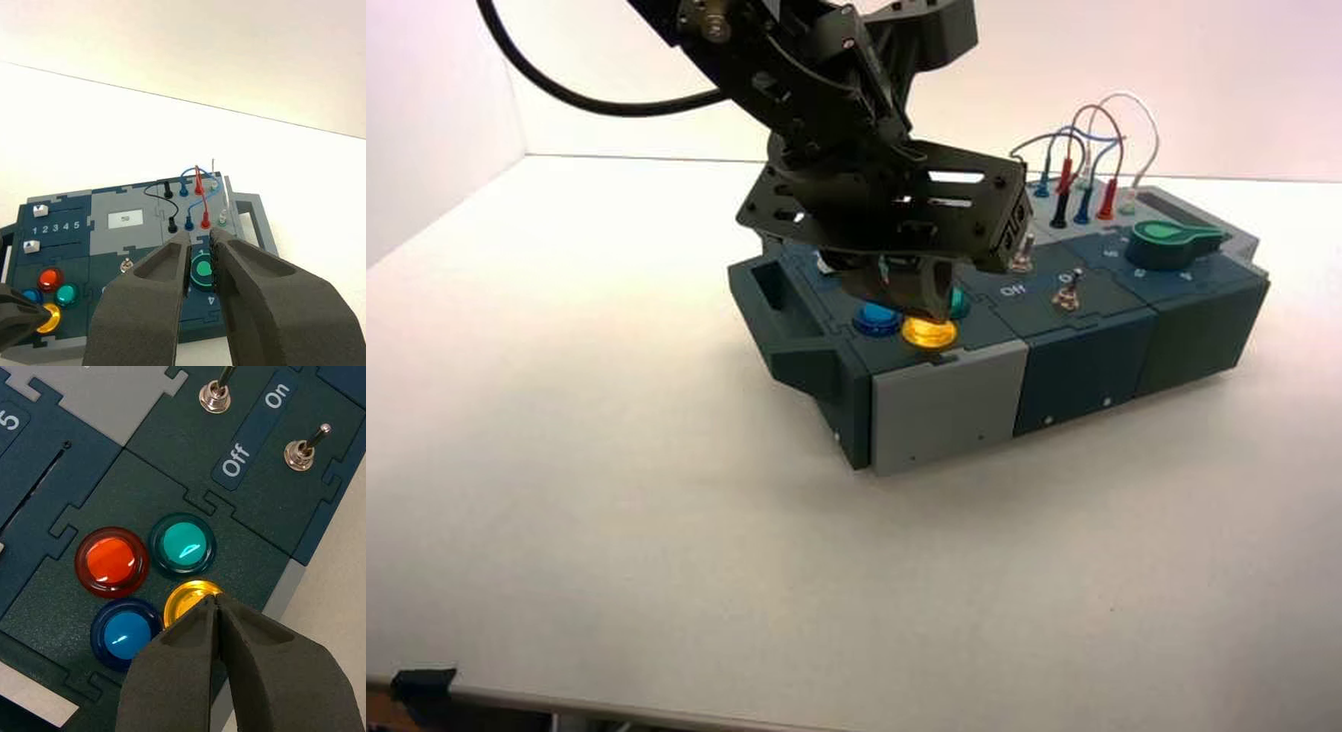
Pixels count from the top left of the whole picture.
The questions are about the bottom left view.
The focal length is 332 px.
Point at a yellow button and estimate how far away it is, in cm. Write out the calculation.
Position in the image: (184, 598)
Opposite edges: (163, 614), (212, 582)
Span in the image = √((212 − 163)² + (614 − 582)²) = 59 px
Actual span ≈ 2.7 cm
Distance = focal length × actual span ÷ span in the image = 332 × 2.7 ÷ 59 = 15.2 cm
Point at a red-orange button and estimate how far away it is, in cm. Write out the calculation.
Position in the image: (111, 561)
Opposite edges: (74, 562), (148, 562)
Span in the image = 148 − 74 = 74 px
Actual span ≈ 3.3 cm
Distance = focal length × actual span ÷ span in the image = 332 × 3.3 ÷ 74 = 14.8 cm
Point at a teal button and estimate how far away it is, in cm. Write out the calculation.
Position in the image: (181, 542)
Opposite edges: (148, 543), (215, 543)
Span in the image = 215 − 148 = 67 px
Actual span ≈ 3.1 cm
Distance = focal length × actual span ÷ span in the image = 332 × 3.1 ÷ 67 = 15.4 cm
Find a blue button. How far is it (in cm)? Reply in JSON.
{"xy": [127, 634], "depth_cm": 14.2}
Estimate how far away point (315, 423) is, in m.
0.180
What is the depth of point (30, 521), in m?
0.147
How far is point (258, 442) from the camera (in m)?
0.172
